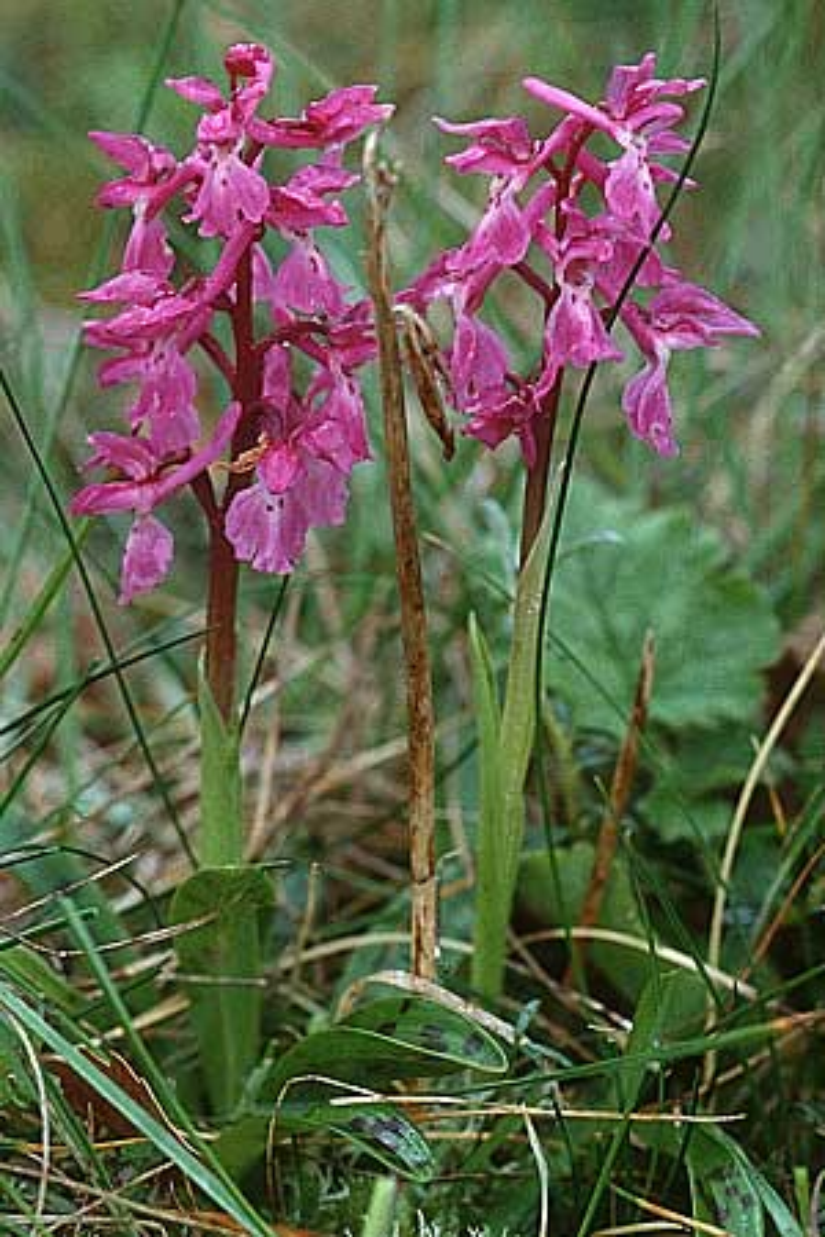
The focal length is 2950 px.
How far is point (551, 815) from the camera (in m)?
0.484
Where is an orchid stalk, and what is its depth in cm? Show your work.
Location: (246, 441)
Edges: (221, 1109), (237, 45)
Apparent span = sqrt((237 - 221)^2 + (1109 - 45)^2) = 1064 px
Physical span ≈ 13.9 cm
Depth = focal length * physical span / apparent span = 2950 * 13.9 / 1064 = 38.5 cm
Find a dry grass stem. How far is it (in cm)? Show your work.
Location: (617, 798)
Edges: (567, 982), (653, 636)
Apparent span = sqrt((653 - 567)^2 + (982 - 636)^2) = 357 px
Physical span ≈ 5.5 cm
Depth = focal length * physical span / apparent span = 2950 * 5.5 / 357 = 45.4 cm
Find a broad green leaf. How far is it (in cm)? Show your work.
Location: (512, 773)
Edges: (485, 993), (551, 509)
Apparent span = sqrt((551 - 485)^2 + (993 - 509)^2) = 488 px
Physical span ≈ 6.8 cm
Depth = focal length * physical span / apparent span = 2950 * 6.8 / 488 = 41.1 cm
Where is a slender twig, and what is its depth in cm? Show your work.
Location: (405, 575)
Edges: (372, 138), (430, 971)
Apparent span = sqrt((430 - 372)^2 + (971 - 138)^2) = 835 px
Physical span ≈ 11.2 cm
Depth = focal length * physical span / apparent span = 2950 * 11.2 / 835 = 39.6 cm
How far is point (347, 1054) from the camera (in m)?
0.387
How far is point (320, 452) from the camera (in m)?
0.379
